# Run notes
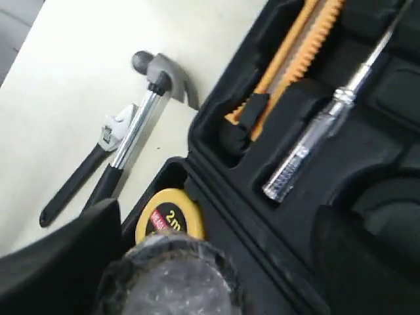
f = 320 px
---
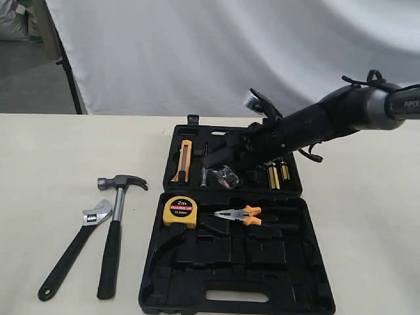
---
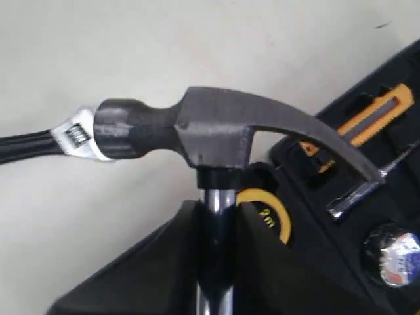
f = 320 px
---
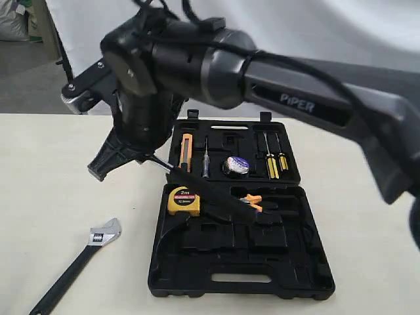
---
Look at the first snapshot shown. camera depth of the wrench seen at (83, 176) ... 34.7 centimeters.
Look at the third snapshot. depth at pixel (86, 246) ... 26.1 centimeters.
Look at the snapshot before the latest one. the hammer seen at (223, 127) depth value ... 9.6 centimeters.
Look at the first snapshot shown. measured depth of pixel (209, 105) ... 22.9 centimeters.
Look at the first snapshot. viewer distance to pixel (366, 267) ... 8.4 centimeters.
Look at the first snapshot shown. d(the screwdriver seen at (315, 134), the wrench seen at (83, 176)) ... 26.3 centimeters.
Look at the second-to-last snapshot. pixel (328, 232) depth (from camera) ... 30.2 centimeters.
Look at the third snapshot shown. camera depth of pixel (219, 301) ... 10.8 centimeters.
